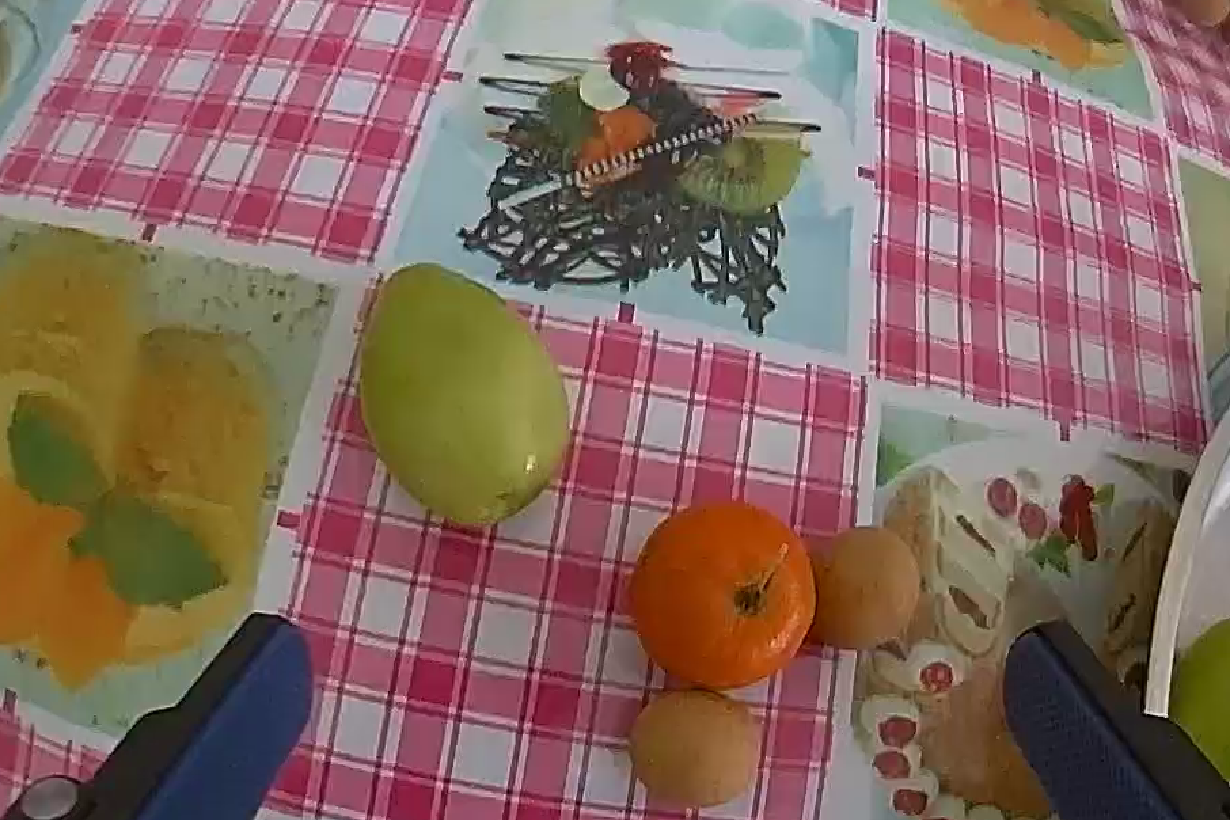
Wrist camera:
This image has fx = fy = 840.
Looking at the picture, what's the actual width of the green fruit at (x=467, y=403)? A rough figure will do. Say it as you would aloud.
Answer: five centimetres
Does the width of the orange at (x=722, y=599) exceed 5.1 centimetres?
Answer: nope
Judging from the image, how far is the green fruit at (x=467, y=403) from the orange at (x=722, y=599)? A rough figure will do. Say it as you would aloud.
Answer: six centimetres
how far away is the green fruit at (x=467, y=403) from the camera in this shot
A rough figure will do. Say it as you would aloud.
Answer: fifteen centimetres
